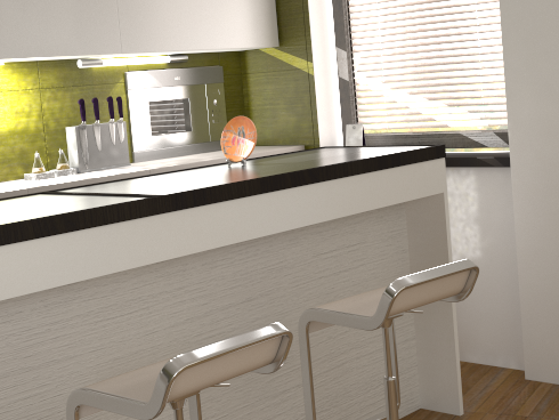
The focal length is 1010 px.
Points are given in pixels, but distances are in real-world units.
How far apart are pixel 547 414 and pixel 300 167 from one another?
1.50 m

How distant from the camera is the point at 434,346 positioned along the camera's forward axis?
4.28 meters

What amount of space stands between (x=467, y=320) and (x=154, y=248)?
91.1 inches

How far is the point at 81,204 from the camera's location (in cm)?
306

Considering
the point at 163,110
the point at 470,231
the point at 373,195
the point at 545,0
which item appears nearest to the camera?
the point at 373,195

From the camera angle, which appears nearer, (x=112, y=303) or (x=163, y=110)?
(x=112, y=303)

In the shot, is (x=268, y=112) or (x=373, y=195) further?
(x=268, y=112)

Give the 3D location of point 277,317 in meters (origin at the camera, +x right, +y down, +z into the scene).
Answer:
(0.00, 0.39, 3.74)

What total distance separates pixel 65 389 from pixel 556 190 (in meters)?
2.31

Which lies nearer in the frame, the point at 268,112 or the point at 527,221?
the point at 527,221

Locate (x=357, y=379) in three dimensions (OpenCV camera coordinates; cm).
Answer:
(31, 67, 407)

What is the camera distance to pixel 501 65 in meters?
4.79

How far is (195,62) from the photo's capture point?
18.1 ft

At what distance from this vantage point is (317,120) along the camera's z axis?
5420 mm

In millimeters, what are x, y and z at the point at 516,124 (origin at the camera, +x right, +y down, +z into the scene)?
(1055, -378, 4443)

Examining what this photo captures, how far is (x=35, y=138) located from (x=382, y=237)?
1.77m

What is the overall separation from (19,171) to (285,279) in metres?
1.66

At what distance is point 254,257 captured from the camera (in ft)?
12.0

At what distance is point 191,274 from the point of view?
344 cm

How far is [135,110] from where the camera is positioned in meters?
5.23

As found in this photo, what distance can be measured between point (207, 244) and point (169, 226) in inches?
6.5

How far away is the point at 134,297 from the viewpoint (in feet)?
10.7

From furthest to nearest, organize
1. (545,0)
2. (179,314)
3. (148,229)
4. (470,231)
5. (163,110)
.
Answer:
1. (163,110)
2. (470,231)
3. (545,0)
4. (179,314)
5. (148,229)
